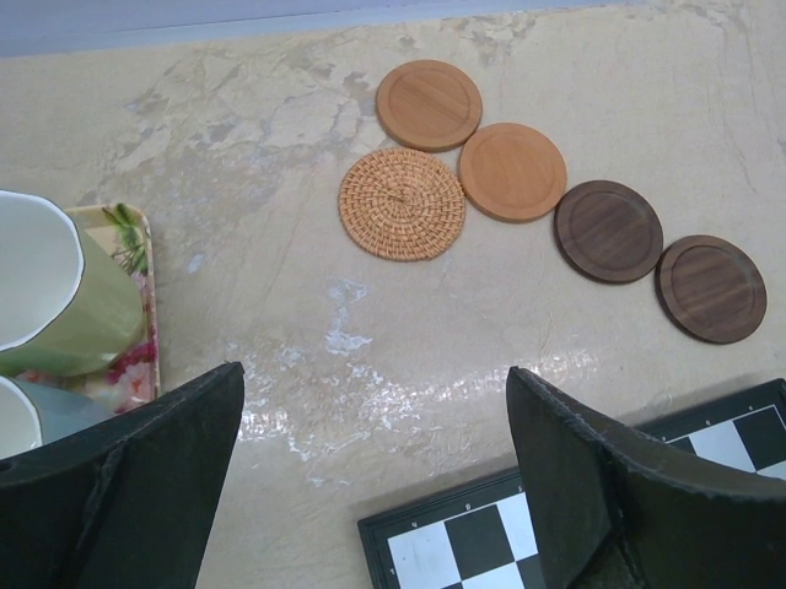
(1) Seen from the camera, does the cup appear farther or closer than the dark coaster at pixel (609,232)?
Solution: closer
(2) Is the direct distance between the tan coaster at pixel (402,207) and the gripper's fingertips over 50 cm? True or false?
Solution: false
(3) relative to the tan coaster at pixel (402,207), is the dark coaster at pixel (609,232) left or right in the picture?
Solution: right
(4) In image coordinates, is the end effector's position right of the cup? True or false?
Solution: true
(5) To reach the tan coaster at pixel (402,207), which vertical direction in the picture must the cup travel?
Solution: up
